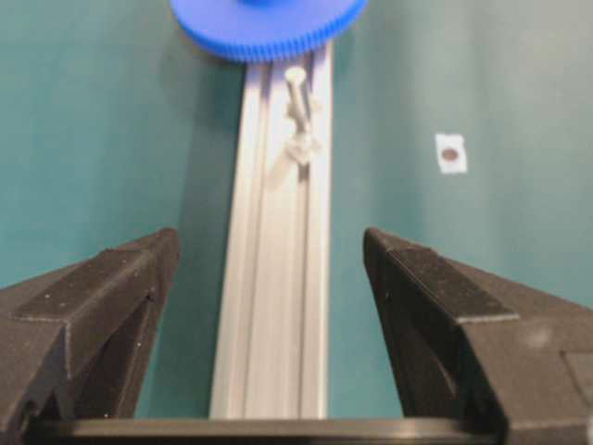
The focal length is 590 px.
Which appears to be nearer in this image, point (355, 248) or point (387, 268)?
point (387, 268)

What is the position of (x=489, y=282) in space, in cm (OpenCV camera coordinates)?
(3.9, 1.2, 11.3)

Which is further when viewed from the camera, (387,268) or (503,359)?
(387,268)

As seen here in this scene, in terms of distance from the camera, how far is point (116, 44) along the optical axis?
0.519 metres

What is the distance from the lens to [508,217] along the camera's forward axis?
1.242ft

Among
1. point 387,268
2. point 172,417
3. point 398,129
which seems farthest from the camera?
point 398,129

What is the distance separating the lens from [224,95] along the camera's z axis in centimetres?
46.8

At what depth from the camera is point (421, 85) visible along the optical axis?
1.461ft

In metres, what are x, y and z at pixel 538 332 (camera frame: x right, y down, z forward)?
(0.039, 0.018, 0.091)

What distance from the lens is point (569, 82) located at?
0.427 m

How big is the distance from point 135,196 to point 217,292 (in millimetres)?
104

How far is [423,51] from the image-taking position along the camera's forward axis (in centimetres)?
46.3

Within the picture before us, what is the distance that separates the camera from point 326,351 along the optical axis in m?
0.346

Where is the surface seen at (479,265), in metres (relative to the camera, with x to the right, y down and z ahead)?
(0.120, 0.029, 0.364)

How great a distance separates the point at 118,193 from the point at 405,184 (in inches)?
8.12

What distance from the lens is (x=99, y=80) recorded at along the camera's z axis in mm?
498

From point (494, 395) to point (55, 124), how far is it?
1.513ft

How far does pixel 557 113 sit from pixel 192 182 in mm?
264

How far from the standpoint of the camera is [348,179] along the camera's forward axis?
410mm

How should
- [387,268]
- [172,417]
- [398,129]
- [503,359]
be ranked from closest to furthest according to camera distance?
[503,359]
[387,268]
[172,417]
[398,129]

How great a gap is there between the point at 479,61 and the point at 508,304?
1.284 feet

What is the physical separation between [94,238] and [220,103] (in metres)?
0.143

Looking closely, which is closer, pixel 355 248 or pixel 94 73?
pixel 355 248
